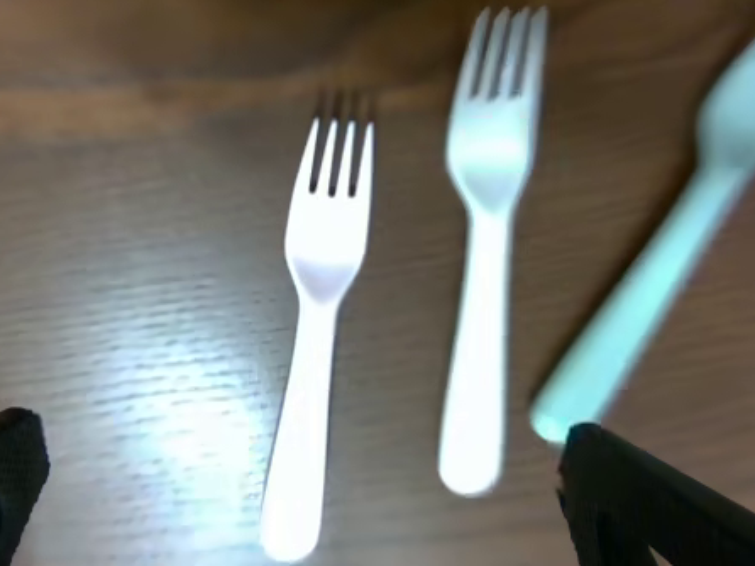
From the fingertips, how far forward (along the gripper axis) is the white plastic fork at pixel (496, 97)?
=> 9.9 cm.
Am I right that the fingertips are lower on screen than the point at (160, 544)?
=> No.
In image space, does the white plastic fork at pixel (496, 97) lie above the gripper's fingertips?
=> Yes.
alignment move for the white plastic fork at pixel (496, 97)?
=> Right 5.9 cm, up 4.7 cm.
